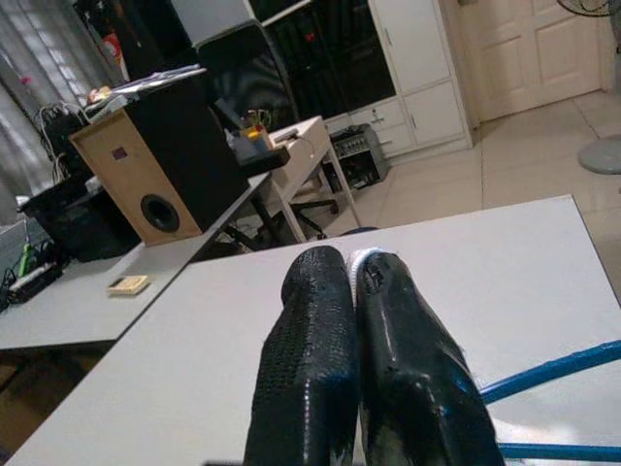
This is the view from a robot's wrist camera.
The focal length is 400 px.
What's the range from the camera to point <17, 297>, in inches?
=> 43.7 in from the camera.
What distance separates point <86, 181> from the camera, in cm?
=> The camera is 113.3 cm from point <86, 181>.
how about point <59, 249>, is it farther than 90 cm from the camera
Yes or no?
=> Yes.
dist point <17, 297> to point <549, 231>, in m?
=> Around 1.294 m, point to point.
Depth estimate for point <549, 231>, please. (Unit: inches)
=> 19.1 in from the camera.
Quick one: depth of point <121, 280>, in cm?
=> 89.3 cm from the camera.
